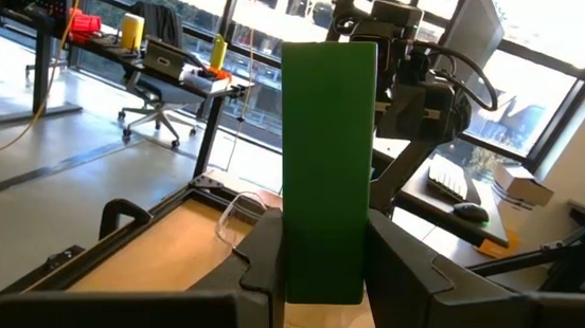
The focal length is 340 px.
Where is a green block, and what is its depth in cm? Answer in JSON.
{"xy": [328, 68], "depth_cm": 8.5}
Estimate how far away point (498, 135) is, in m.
3.272
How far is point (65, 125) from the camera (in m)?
2.697
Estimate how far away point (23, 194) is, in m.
1.844
